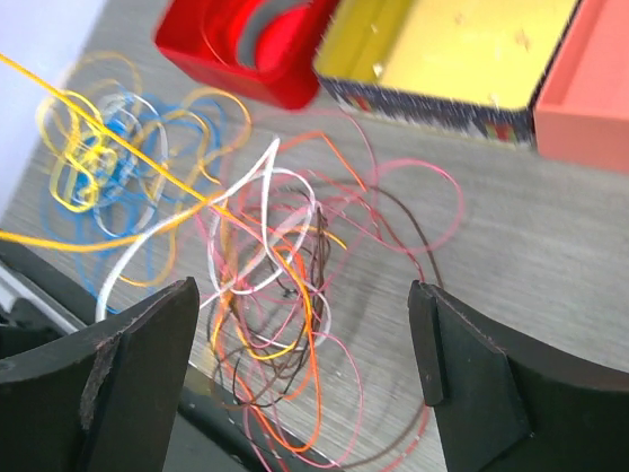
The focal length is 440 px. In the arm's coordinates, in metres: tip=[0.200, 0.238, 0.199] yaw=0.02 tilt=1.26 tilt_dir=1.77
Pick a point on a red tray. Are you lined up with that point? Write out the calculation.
Red tray: at (198, 32)
Spot straight below the gripper: (436, 346)
Error right in the picture ≈ -0.221 m
Error up in the picture ≈ 0.345 m
Picture right, in the arm's axes = (cos(yaw), sin(yaw)) = (cos(0.02), sin(0.02)) = (1.000, 0.020)
Picture up, in the arm's axes = (-sin(yaw), cos(yaw)) = (-0.020, 1.000)
Move = error right · picture right + error up · picture up = -0.221 · (1.000, 0.020) + 0.345 · (-0.020, 1.000) = (-0.228, 0.341) m
New position = tip + move = (0.200, 0.238) + (-0.228, 0.341) = (-0.028, 0.579) m
Length of the move = √((-0.228)² + 0.341²) = 0.410 m
Lined up (within 0.02 m)? 0.410 ≥ 0.02, so no
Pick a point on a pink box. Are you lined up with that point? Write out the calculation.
Pink box: at (604, 101)
Spot straight below the gripper: (436, 346)
Error right in the picture ≈ 0.125 m
Error up in the picture ≈ 0.151 m
Picture right, in the arm's axes = (cos(yaw), sin(yaw)) = (cos(0.02), sin(0.02)) = (1.000, 0.020)
Picture up, in the arm's axes = (-sin(yaw), cos(yaw)) = (-0.020, 1.000)
Move = error right · picture right + error up · picture up = 0.125 · (1.000, 0.020) + 0.151 · (-0.020, 1.000) = (0.122, 0.153) m
New position = tip + move = (0.200, 0.238) + (0.122, 0.153) = (0.322, 0.391) m
Length of the move = √(0.122² + 0.153²) = 0.196 m
Lined up (within 0.02 m)? 0.196 ≥ 0.02, so no
